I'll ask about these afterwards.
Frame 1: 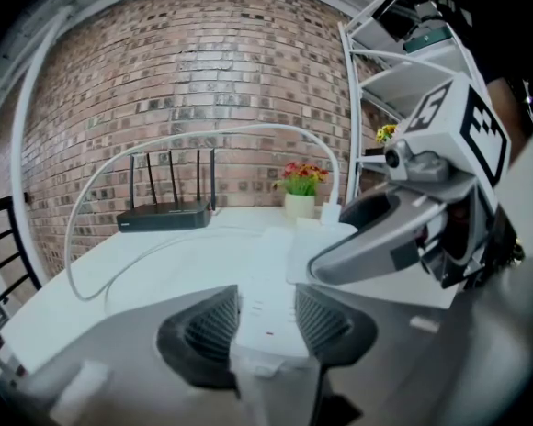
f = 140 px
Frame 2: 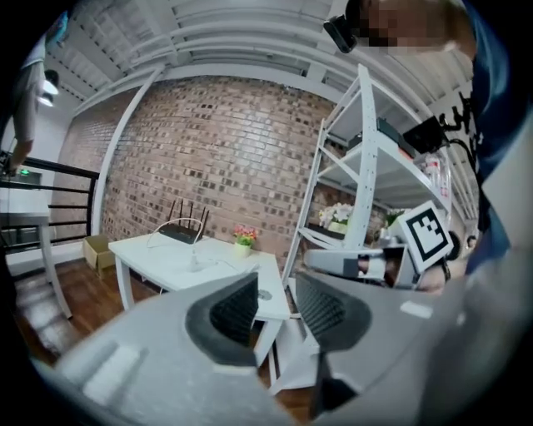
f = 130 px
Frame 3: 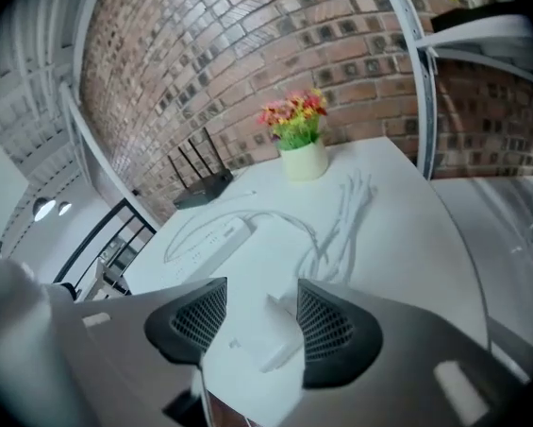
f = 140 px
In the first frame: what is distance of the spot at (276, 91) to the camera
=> 487 mm
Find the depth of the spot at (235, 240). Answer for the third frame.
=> 247 mm
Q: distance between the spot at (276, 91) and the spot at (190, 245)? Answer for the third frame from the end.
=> 661 mm
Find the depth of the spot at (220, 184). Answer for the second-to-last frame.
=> 898 mm
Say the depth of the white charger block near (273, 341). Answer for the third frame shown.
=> 119 mm
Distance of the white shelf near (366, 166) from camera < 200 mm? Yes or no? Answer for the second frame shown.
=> No
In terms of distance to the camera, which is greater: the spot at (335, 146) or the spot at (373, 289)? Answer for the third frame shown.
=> The spot at (335, 146)
